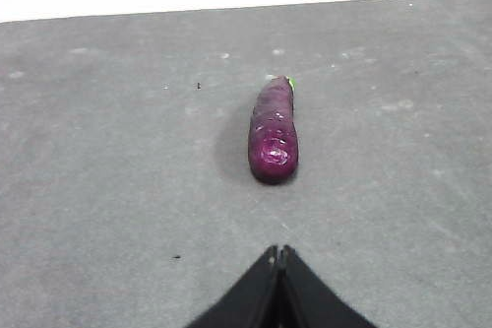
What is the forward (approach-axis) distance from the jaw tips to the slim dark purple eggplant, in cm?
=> Approx. 18.7 cm.
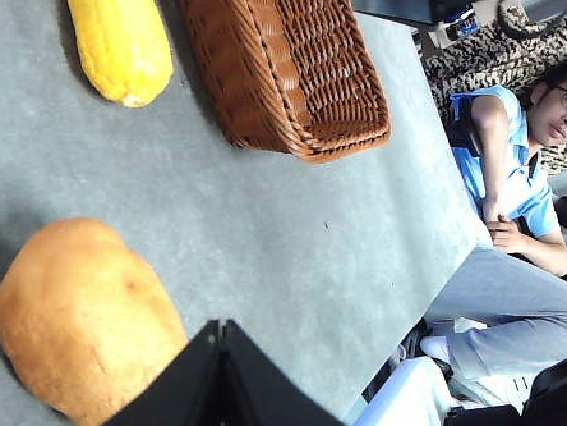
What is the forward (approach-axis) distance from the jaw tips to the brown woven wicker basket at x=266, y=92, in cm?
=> Approx. 22.1 cm.
